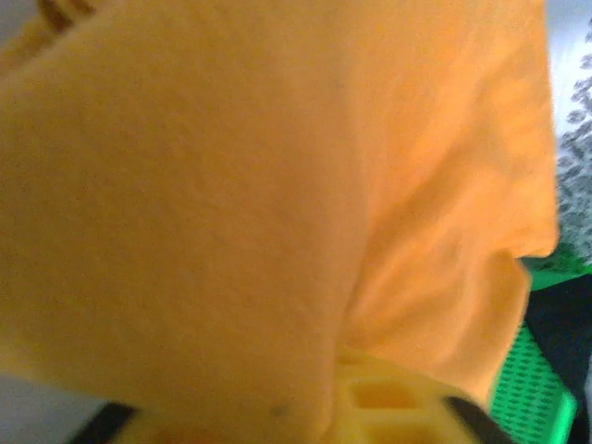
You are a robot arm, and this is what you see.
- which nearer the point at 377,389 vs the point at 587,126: The point at 377,389
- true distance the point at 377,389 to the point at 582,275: 0.383 metres
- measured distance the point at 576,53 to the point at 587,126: 0.082 metres
